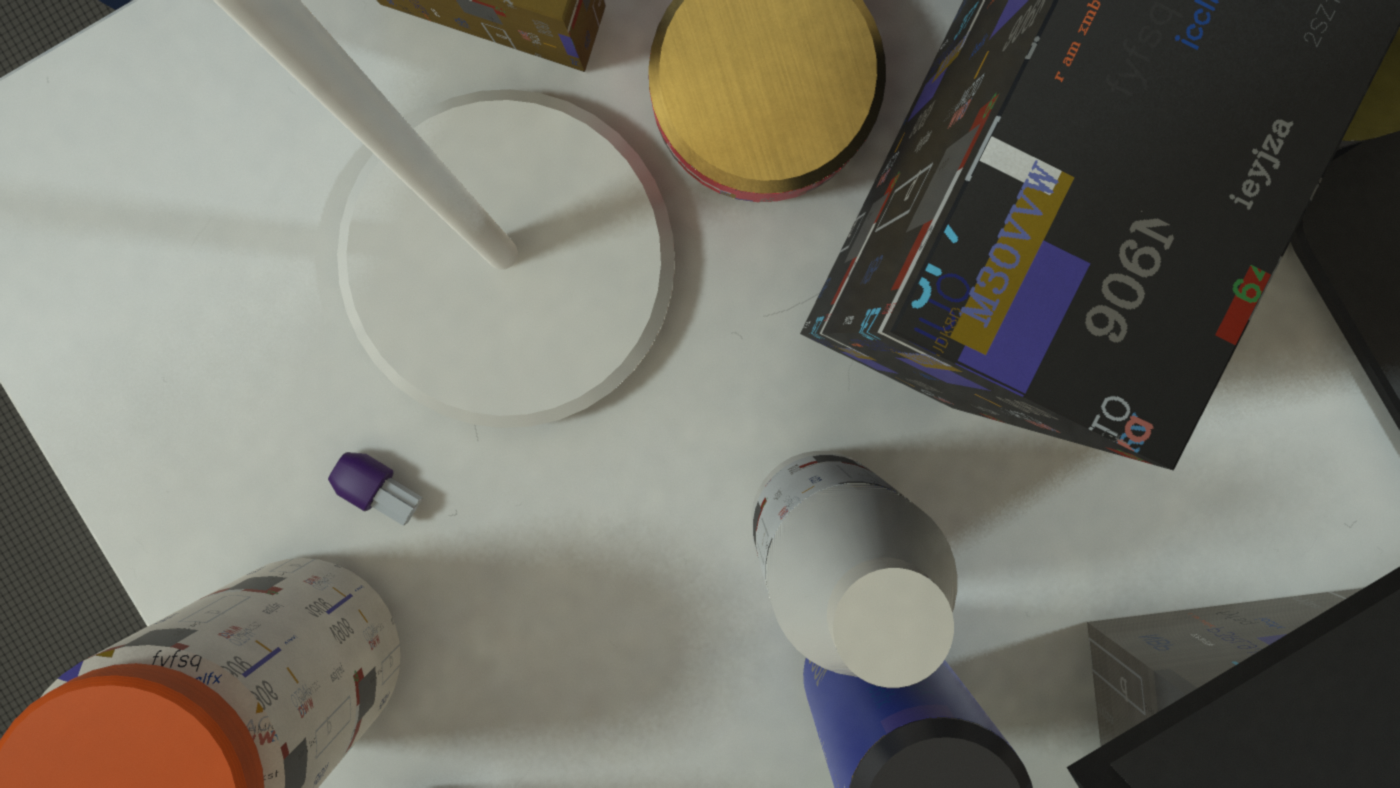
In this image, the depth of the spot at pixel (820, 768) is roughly 44cm.
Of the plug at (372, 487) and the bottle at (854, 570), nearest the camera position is the bottle.
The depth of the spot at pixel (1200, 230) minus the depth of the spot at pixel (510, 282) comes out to -19cm.
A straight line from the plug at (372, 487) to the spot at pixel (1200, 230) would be 31cm long.
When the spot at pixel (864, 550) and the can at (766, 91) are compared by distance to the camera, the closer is the spot at pixel (864, 550).
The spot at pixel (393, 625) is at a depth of 43cm.
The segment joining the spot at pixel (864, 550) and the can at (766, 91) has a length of 18cm.
